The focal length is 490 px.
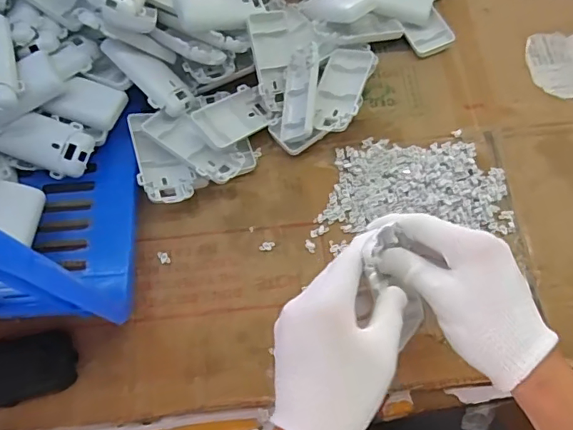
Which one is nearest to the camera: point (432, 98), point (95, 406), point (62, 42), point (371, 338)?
point (371, 338)

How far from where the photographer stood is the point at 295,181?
48.7cm

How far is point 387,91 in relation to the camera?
1.689 ft

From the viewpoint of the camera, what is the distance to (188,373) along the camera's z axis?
42.8 centimetres

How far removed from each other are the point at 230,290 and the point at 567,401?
0.28 metres

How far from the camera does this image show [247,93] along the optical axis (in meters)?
0.51

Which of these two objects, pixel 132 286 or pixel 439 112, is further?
pixel 439 112

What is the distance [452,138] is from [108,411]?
40.3 cm

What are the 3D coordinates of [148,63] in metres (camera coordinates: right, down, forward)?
(-0.129, -0.141, 0.466)

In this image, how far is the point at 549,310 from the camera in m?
0.43

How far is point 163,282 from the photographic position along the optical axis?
45.9cm

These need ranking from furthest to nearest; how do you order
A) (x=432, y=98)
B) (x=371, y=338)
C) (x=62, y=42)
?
1. (x=432, y=98)
2. (x=62, y=42)
3. (x=371, y=338)

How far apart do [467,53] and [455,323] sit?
33.2cm

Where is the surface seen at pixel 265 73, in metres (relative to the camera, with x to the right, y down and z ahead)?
(-0.021, -0.141, 0.491)

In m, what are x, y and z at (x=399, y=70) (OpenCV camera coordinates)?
(0.120, -0.154, 0.523)

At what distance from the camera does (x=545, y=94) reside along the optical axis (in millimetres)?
509

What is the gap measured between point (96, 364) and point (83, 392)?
0.02 m

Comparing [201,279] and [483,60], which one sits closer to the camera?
[201,279]

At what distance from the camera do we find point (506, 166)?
47.9cm

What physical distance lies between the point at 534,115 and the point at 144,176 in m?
0.39

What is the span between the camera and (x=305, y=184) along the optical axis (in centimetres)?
48.4

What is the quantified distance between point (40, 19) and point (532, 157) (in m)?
0.48
